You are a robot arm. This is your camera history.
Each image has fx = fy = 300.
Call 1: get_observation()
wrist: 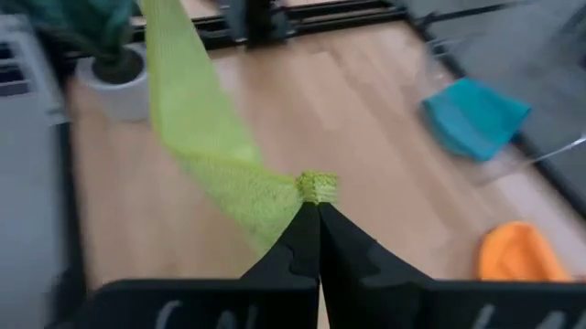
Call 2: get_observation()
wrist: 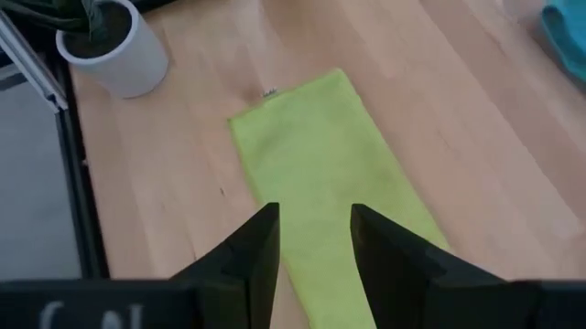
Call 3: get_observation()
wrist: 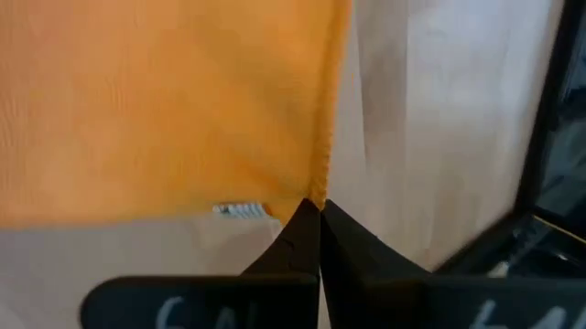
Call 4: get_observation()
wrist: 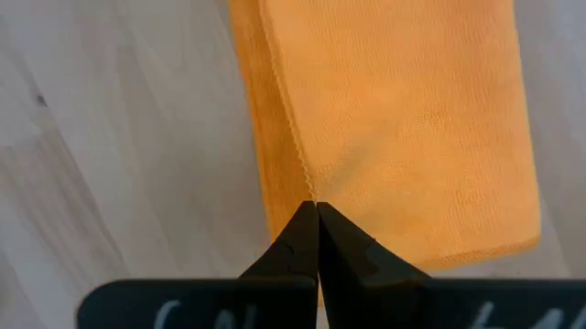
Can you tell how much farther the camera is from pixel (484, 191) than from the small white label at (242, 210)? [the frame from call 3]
20.2 centimetres

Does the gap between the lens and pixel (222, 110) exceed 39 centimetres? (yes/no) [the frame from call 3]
no

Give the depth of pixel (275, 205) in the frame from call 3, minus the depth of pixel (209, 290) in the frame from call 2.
15.2 centimetres

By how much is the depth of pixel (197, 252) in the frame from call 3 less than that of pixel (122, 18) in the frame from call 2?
13.6 centimetres

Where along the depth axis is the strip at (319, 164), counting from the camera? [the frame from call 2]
33.7 centimetres

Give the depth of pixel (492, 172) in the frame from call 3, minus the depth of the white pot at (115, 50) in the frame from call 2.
6.9 centimetres

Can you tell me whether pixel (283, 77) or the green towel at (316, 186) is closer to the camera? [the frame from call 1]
the green towel at (316, 186)

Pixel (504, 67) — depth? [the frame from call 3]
30.8 centimetres

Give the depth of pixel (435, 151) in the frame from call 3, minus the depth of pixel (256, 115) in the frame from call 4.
14.5 centimetres

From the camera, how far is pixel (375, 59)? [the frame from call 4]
15.3 centimetres

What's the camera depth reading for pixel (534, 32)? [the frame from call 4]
17.6 centimetres

